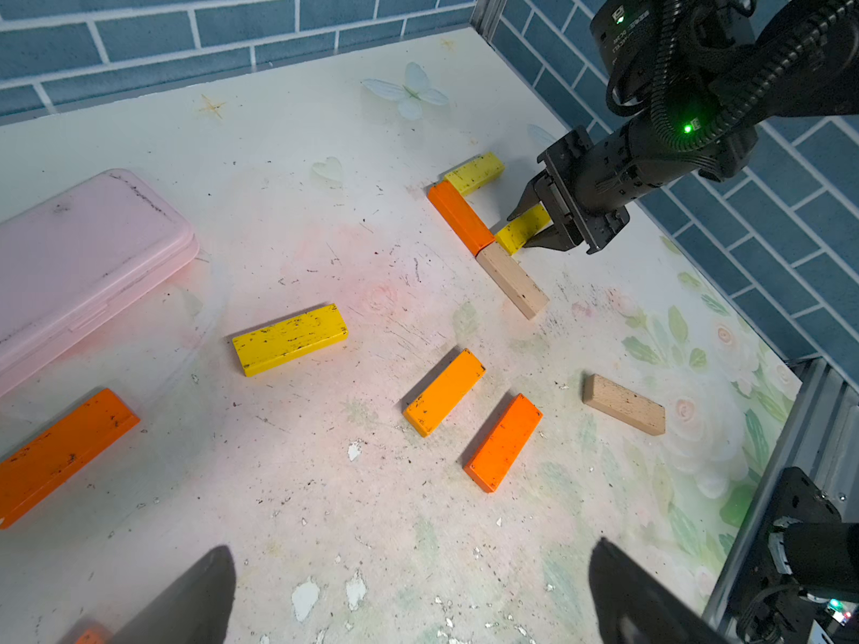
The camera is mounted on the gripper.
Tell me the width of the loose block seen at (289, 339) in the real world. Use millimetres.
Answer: 32 millimetres
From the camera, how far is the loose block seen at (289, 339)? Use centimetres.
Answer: 29.9 centimetres
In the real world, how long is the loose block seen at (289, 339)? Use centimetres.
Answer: 8.7 centimetres
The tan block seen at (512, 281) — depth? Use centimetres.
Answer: 38.5 centimetres
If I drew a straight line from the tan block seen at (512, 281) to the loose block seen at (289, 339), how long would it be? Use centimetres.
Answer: 23.3 centimetres
